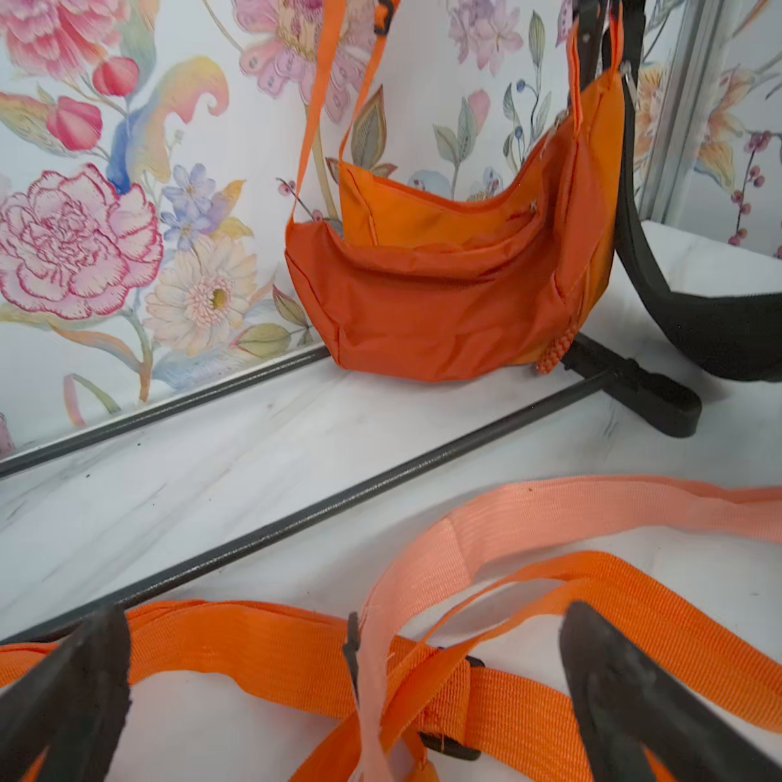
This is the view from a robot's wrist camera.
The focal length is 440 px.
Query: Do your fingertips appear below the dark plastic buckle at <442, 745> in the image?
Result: No.
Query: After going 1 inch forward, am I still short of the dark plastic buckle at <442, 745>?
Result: Yes.
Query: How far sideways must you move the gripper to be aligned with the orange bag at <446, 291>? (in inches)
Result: right by 3.4
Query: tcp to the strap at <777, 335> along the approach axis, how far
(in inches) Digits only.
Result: 7.5
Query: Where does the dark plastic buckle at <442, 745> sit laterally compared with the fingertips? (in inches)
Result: right by 1.6
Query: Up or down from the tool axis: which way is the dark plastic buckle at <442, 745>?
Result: down
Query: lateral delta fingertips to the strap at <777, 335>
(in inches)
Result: right by 10.5
